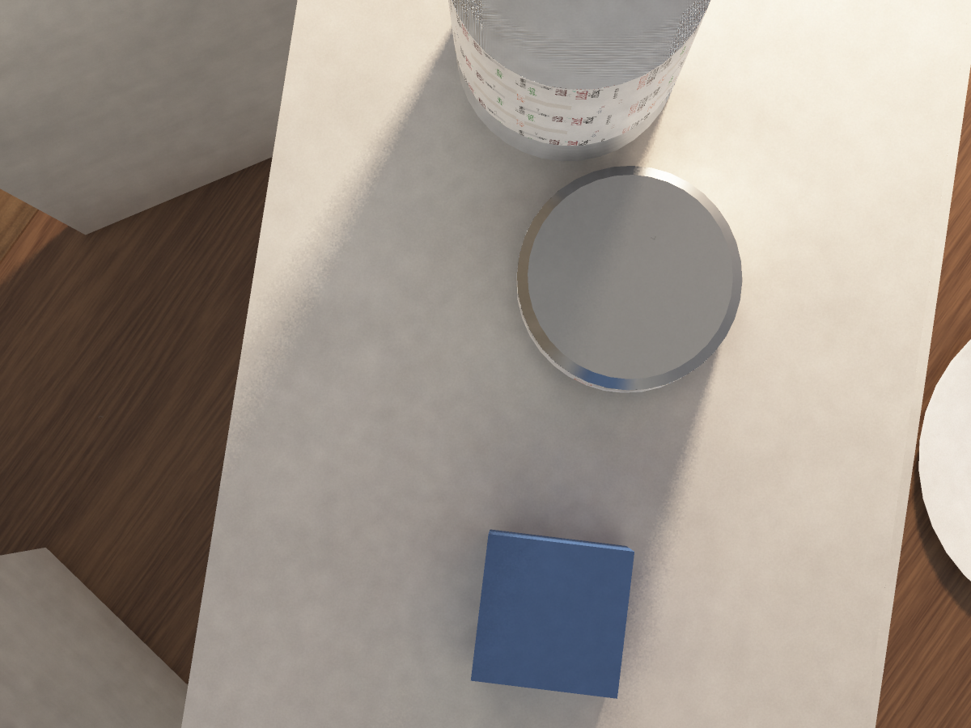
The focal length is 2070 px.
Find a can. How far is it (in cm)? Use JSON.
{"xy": [629, 279], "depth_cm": 77.5}
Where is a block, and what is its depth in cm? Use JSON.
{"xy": [553, 614], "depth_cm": 75.0}
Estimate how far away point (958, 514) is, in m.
1.394
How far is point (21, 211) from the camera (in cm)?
204.9
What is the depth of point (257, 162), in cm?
142.1
